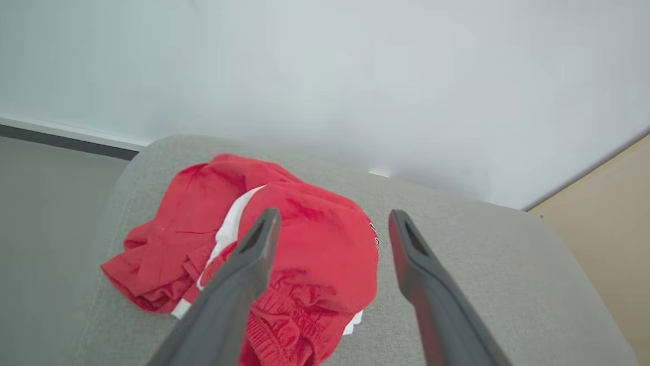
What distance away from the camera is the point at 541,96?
0.584 meters

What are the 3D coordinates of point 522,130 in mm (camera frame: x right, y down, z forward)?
(483, -130, 650)

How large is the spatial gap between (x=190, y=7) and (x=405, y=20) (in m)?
0.363

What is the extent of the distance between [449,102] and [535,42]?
0.185m

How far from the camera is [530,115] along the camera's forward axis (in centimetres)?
61.6

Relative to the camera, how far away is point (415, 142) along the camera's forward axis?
2.254 feet

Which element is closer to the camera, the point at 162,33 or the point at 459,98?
the point at 162,33

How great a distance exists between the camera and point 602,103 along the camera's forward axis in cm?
58.7

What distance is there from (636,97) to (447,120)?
1.416 feet

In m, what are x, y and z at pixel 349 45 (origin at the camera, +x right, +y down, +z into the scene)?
(0.044, -0.255, 0.520)

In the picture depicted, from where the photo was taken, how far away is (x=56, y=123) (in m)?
0.614

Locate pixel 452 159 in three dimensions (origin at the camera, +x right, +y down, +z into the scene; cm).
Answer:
(34.0, -6.3, 72.4)

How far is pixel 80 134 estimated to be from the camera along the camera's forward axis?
0.628 m

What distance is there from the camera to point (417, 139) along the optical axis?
68.2 centimetres

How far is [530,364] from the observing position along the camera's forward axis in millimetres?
351

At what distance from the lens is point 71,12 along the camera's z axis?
1.513ft

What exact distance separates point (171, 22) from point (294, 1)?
0.212 metres

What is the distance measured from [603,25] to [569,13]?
0.083m

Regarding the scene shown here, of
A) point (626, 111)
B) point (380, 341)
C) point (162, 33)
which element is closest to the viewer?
point (380, 341)

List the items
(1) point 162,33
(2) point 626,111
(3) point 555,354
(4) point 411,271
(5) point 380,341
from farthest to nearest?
(2) point 626,111, (1) point 162,33, (3) point 555,354, (5) point 380,341, (4) point 411,271

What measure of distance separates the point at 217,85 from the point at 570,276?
32.39 inches

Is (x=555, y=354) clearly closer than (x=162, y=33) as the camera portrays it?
Yes
